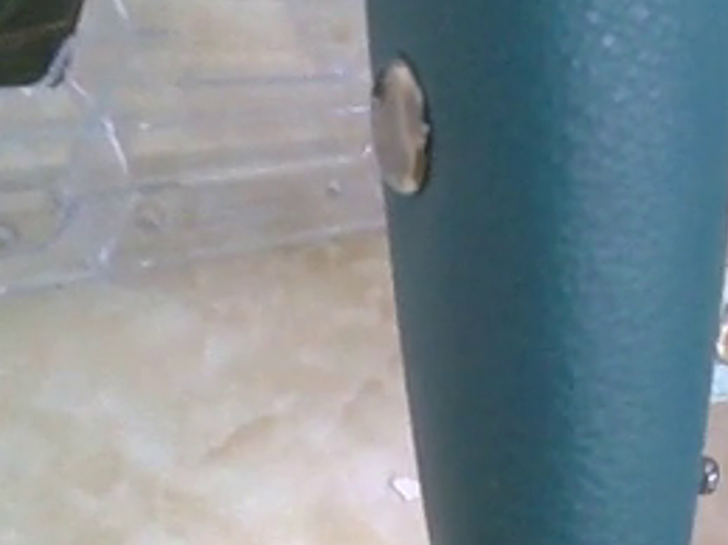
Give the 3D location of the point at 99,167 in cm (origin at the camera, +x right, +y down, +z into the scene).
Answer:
(-6.3, -2.5, 28.6)

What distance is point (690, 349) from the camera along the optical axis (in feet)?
0.172

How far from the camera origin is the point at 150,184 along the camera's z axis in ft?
0.955

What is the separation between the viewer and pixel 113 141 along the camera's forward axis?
29.1 centimetres

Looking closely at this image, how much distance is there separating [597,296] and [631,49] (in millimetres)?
11

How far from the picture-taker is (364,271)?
1.044 feet

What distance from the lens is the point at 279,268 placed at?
0.302 metres

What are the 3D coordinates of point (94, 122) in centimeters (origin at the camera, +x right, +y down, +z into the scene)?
(-6.5, -3.7, 29.1)

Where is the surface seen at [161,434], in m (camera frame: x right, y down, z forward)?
(-0.044, 0.037, 0.259)

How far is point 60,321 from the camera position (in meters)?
0.260

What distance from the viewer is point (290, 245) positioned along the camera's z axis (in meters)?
0.308

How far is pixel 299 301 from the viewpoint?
0.985ft

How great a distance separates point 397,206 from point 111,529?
0.662 feet

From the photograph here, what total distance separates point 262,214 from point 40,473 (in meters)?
0.096

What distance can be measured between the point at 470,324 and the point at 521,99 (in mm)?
11

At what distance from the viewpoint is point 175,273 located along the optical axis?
283 mm
